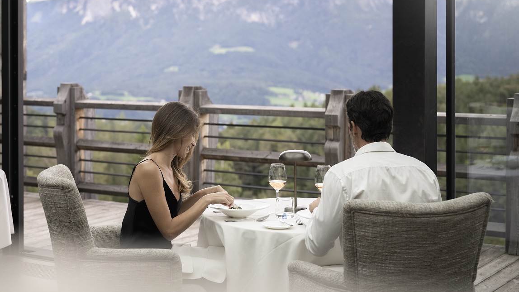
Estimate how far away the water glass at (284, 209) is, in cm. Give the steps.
Opposite edges: (289, 197), (289, 224)
Physical size ≈ 12.4 cm
Size in pixels = 224 − 197 = 27 px
Focal length ≈ 940 px
Distance from the camera = focal length × physical size / size in pixels = 940 × 12.4 / 27 = 431.7 cm
